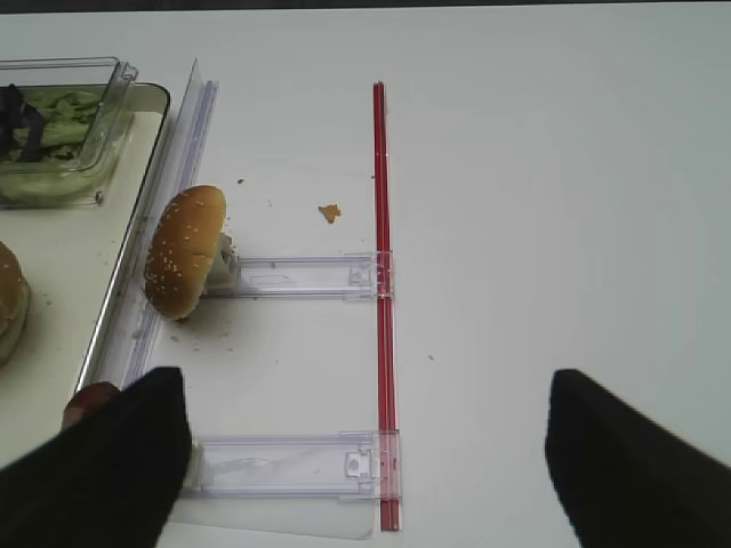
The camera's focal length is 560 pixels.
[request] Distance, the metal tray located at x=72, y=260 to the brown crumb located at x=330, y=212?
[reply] 19 centimetres
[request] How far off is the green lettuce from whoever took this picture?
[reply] 49 centimetres
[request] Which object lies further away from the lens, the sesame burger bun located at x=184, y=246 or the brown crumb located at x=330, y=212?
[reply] The brown crumb
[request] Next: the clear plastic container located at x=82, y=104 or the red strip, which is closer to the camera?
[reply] The red strip
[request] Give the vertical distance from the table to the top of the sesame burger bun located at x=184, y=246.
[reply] 8 centimetres
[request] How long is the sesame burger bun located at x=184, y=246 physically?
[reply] 8 centimetres
